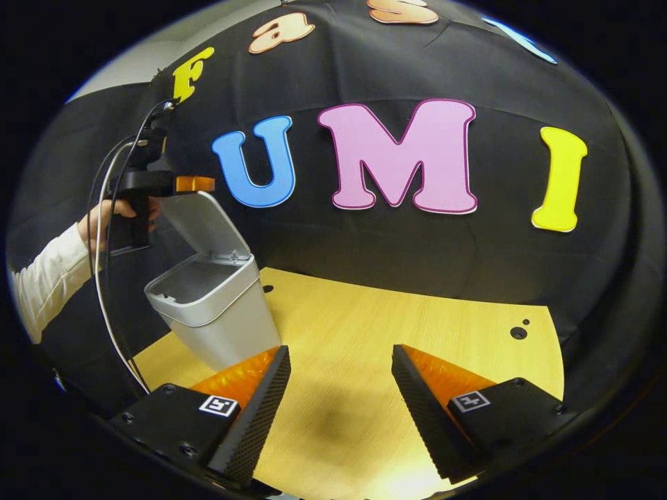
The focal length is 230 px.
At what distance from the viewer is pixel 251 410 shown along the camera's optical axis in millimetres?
66

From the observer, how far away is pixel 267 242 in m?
0.795

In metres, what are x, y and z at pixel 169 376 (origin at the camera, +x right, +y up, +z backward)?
(-0.496, -0.429, -0.423)

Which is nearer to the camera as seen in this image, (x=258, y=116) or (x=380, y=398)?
(x=380, y=398)

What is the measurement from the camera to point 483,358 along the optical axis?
0.401 metres

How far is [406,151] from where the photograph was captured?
44.1 centimetres

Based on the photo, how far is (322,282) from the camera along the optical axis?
806 mm

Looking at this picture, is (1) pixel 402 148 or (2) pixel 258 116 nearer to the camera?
(1) pixel 402 148

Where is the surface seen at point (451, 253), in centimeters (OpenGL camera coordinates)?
(31.5, -0.8, -53.5)

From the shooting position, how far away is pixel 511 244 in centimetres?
44.0

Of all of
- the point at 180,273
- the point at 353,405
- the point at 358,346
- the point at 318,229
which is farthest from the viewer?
the point at 318,229

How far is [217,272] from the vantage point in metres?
0.445

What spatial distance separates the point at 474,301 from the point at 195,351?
82.3cm

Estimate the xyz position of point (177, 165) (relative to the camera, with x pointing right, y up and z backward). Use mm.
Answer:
(-701, 440, -749)

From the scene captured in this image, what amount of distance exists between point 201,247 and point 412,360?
1.768 feet

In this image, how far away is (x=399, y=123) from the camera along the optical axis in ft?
1.349

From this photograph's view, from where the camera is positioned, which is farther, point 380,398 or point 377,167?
point 377,167

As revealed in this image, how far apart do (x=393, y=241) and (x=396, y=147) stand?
281 millimetres

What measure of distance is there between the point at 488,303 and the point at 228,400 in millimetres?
759

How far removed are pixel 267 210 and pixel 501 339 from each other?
85.6 cm

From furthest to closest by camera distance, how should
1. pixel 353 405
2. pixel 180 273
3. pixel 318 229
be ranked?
pixel 318 229 > pixel 180 273 > pixel 353 405

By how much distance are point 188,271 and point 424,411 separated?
0.549 metres

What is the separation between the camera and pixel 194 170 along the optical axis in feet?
2.393
